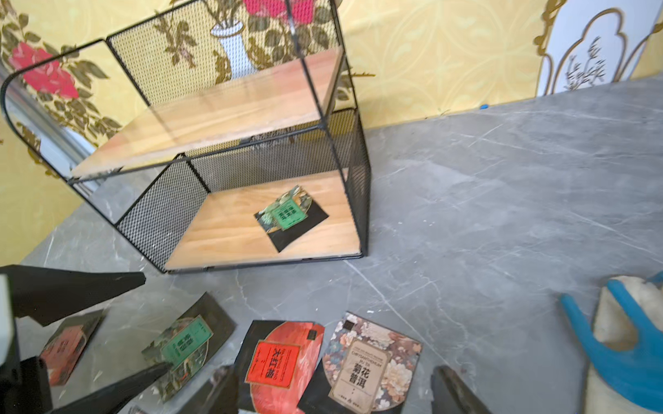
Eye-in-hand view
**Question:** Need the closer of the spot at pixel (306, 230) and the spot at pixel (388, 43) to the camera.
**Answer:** spot at pixel (306, 230)

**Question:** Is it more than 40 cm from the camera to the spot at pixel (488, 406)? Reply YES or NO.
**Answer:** NO

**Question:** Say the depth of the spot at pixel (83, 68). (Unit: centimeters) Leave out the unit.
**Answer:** 58.1

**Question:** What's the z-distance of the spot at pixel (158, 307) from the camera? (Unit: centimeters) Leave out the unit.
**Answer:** 35.1

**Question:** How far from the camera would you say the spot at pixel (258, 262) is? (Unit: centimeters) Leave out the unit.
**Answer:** 35.5

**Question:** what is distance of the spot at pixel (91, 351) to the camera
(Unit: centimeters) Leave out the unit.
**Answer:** 33.1

